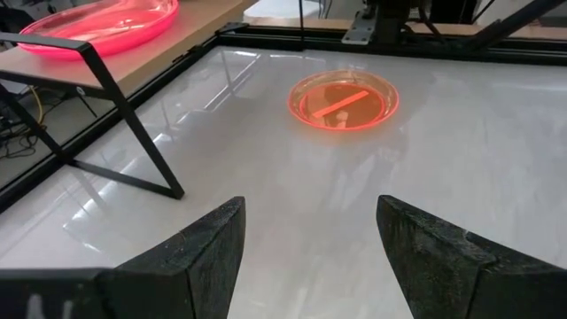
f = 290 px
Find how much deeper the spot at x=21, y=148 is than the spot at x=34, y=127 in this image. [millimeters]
1611

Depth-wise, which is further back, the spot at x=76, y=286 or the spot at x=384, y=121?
spot at x=384, y=121

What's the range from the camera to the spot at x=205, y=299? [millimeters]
69

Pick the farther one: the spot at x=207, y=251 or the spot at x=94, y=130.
spot at x=94, y=130

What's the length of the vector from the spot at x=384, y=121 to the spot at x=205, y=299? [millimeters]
366

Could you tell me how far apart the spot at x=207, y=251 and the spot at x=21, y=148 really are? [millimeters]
2608

